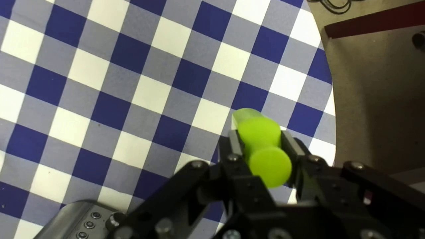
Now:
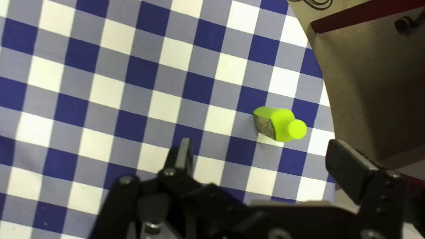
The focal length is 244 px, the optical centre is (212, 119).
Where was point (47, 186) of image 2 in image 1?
[9, 165]
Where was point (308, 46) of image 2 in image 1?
[320, 46]
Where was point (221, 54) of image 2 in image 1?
[222, 44]
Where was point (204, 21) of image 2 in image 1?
[207, 4]
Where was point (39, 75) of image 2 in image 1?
[14, 42]
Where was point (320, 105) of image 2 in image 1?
[325, 113]
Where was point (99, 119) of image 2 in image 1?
[76, 99]
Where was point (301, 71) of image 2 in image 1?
[309, 73]
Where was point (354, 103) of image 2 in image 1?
[358, 115]
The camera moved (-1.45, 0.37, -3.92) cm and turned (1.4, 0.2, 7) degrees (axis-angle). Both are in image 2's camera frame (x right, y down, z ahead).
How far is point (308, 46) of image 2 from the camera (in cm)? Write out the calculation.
In image 1: (320, 46)
Lens distortion: small
With the camera's turn undone = (320, 46) rotated by (-1.4, -0.2, -7) degrees = (309, 40)
Shift in y = 40 − 46 = -6 px, too small to triangulate
Depth by eye ≈ 39.1 cm
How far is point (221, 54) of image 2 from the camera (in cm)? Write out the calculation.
In image 1: (222, 44)
Lens distortion: small
With the camera's turn undone = (222, 44) rotated by (-1.4, -0.2, -7) degrees = (212, 50)
Shift in x = 212 − 221 = -9 px, too small to triangulate
Depth by eye ≈ 37.7 cm
